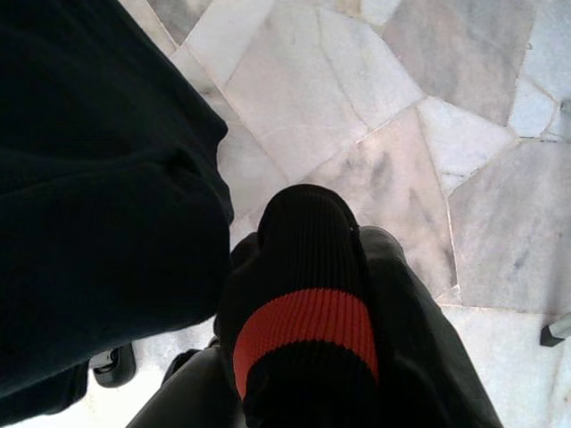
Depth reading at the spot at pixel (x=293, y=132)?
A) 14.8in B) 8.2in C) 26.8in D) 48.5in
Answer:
C) 26.8in
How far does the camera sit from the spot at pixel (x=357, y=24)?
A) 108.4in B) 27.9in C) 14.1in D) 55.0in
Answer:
B) 27.9in
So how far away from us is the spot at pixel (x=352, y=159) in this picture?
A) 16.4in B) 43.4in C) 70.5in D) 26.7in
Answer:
D) 26.7in
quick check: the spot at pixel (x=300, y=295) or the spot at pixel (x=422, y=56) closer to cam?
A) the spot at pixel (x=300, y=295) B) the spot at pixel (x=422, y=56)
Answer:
A) the spot at pixel (x=300, y=295)
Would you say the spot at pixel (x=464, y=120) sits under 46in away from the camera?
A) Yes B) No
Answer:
A) Yes
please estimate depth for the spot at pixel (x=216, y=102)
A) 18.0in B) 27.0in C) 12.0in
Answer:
B) 27.0in
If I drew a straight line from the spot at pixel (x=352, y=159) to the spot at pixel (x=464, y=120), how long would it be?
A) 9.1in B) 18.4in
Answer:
A) 9.1in
